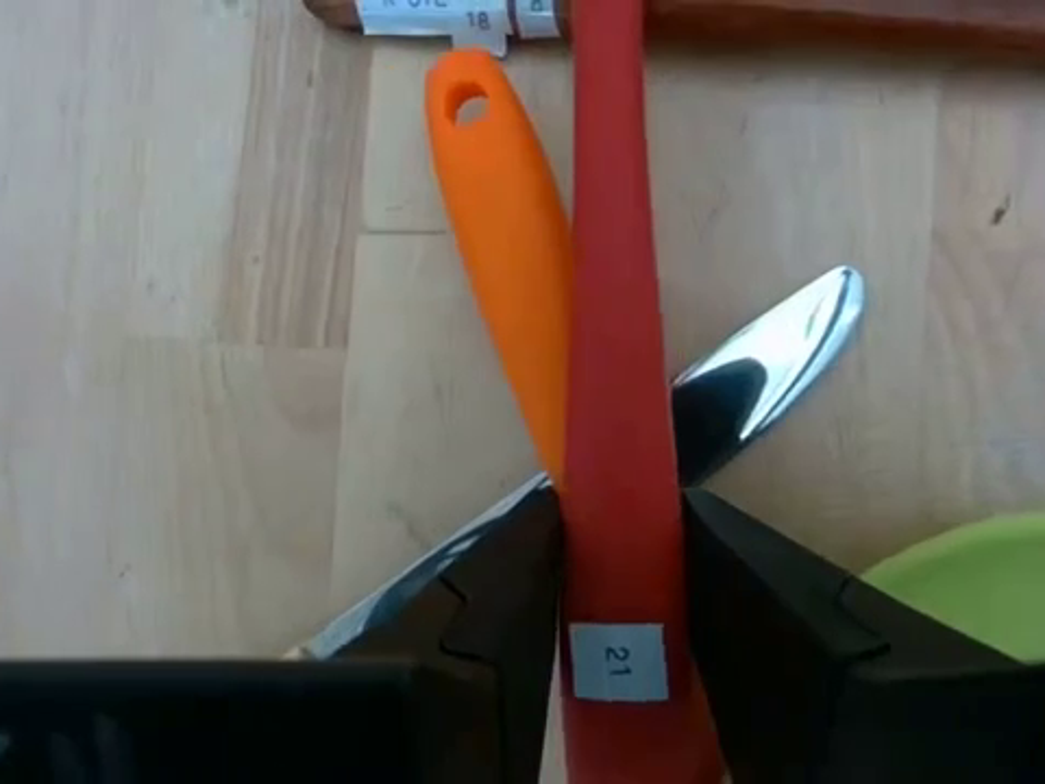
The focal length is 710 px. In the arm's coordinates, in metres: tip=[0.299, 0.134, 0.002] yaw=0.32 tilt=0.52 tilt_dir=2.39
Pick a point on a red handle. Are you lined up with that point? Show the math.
Red handle: pixel (619, 371)
Going straight down, the gripper lands at: (613, 516)
Gap right in the image ≈ 0.004 m
Gap up in the image ≈ 0.021 m
Image right, in the arm's axes = (cos(yaw), sin(yaw)) = (cos(0.32), sin(0.32)) = (0.949, 0.315)
Image up, in the arm's axes = (-sin(yaw), cos(yaw)) = (-0.315, 0.949)
Move = gap right · image right + gap up · image up = 0.004 · (0.949, 0.315) + 0.021 · (-0.315, 0.949) = (-0.003, 0.021) m
Target = tip + move = (0.299, 0.134) + (-0.003, 0.021) = (0.296, 0.155) m
Distance to move = √((-0.003)² + 0.021²) = 0.021 m
Lined up (within 0.02 m)? 0.021 ≥ 0.02, so no
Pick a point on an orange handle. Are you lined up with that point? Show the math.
Orange handle: pixel (501, 242)
Going straight down, the gripper lands at: (613, 516)
Gap right in the image ≈ -0.015 m
Gap up in the image ≈ 0.042 m
Image right, in the arm's axes = (cos(yaw), sin(yaw)) = (cos(0.32), sin(0.32)) = (0.949, 0.315)
Image up, in the arm's axes = (-sin(yaw), cos(yaw)) = (-0.315, 0.949)
Move = gap right · image right + gap up · image up = -0.015 · (0.949, 0.315) + 0.042 · (-0.315, 0.949) = (-0.027, 0.035) m
Target = tip + move = (0.299, 0.134) + (-0.027, 0.035) = (0.272, 0.169) m
Distance to move = √((-0.027)² + 0.035²) = 0.044 m
Lined up (within 0.02 m)? 0.044 ≥ 0.02, so no
